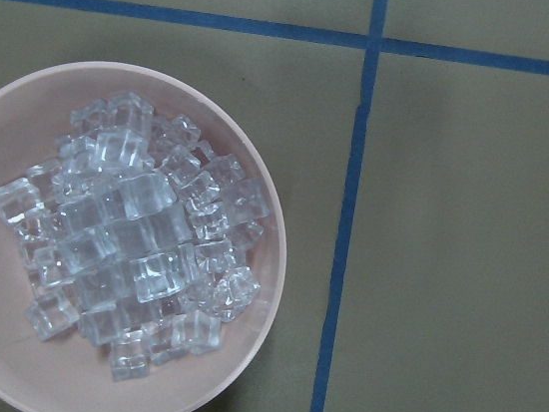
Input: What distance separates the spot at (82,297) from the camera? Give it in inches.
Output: Maybe 11.6 inches.
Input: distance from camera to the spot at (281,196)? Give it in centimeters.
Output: Roughly 34.3 centimeters.
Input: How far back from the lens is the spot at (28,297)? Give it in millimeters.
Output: Close to 311 millimeters.
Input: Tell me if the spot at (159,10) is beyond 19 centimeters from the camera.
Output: yes
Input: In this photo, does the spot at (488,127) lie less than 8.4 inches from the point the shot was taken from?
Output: no
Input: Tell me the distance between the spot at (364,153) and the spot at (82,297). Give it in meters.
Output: I'd say 0.217 meters.
